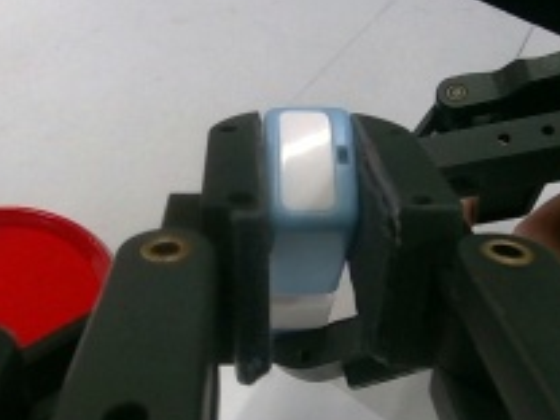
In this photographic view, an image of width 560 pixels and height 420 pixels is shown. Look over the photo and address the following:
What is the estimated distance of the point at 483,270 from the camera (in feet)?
0.25

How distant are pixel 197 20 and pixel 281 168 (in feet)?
0.88

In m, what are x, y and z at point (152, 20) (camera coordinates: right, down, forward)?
(-0.073, -0.109, 0.333)

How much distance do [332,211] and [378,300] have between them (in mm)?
18

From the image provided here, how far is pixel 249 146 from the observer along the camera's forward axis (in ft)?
0.34

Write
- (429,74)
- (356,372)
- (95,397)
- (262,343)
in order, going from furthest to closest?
(429,74) > (356,372) > (262,343) > (95,397)

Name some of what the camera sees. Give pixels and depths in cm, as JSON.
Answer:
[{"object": "blue-and-white block", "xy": [308, 203], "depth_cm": 10.0}]

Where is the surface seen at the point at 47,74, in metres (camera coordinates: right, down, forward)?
(-0.113, -0.066, 0.280)

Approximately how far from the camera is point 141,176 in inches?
9.86

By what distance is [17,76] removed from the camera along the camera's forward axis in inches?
10.77

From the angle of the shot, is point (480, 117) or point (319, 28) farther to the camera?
point (319, 28)

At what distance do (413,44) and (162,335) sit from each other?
355 millimetres

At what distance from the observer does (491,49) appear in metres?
0.40

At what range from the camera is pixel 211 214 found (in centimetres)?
8.6

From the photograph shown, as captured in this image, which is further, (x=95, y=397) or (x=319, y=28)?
(x=319, y=28)

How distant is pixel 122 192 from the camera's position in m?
0.24

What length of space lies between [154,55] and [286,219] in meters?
0.24

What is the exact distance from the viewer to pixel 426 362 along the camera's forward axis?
0.305 ft
